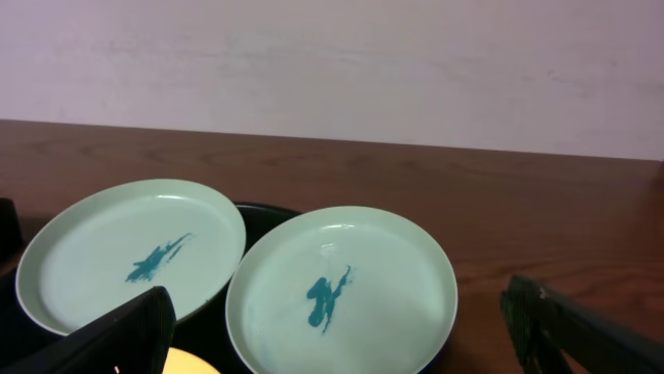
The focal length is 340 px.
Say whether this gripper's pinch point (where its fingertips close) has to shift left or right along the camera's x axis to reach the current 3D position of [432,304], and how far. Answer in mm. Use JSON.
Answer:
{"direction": "right", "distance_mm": 79}

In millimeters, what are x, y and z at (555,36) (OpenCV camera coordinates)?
(349, -229, 513)

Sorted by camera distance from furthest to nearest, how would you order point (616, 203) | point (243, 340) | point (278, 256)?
point (616, 203) → point (278, 256) → point (243, 340)

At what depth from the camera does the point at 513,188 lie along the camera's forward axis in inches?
19.61

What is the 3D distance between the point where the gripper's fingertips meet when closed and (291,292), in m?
0.203

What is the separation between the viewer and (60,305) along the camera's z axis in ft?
0.871

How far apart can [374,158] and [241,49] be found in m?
0.282

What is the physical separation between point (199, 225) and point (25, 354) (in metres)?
0.159

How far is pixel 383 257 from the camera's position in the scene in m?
0.305

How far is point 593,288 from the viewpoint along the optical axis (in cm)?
33.1

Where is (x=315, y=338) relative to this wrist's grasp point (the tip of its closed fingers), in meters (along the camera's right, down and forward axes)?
(-0.010, 0.080, 0.158)

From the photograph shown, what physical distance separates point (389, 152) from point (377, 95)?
3.91 inches

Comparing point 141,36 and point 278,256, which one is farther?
point 141,36

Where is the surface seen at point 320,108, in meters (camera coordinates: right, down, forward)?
(-0.016, -0.135, 0.590)

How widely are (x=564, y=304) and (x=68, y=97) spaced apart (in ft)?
2.558

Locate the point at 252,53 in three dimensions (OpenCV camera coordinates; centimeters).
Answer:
(-12.6, -21.7, 55.2)

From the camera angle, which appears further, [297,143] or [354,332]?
[297,143]

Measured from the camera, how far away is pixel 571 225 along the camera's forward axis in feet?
1.390

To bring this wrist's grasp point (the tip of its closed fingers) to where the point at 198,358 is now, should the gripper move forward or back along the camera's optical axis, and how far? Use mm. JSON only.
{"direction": "forward", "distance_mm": 130}

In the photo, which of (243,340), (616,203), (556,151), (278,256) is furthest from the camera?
(556,151)

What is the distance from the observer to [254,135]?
62.4 cm

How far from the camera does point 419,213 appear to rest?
430 millimetres

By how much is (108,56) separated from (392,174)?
1.708 ft

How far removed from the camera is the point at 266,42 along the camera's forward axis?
542 mm

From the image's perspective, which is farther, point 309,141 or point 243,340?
point 309,141

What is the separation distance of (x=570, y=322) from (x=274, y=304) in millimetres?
241

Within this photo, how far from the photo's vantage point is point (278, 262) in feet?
1.028
